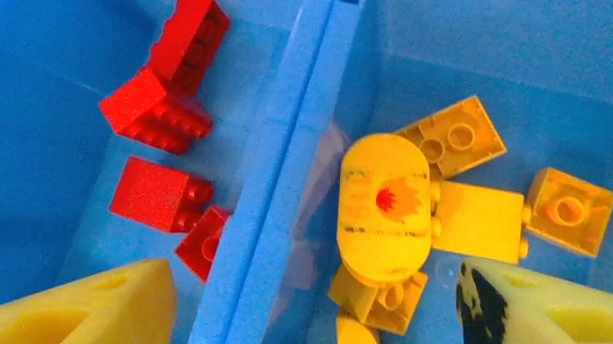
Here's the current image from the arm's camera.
**If the red lego at (165,198) started tipping sideways toward the yellow lego at (570,208), which side of the red lego at (165,198), right or left as the camera sees it, would need a brace?**
Right

**To keep a tool well away from the red lego at (165,198), on which side of the yellow lego at (570,208) should it wait, right or left in the image?**
Right

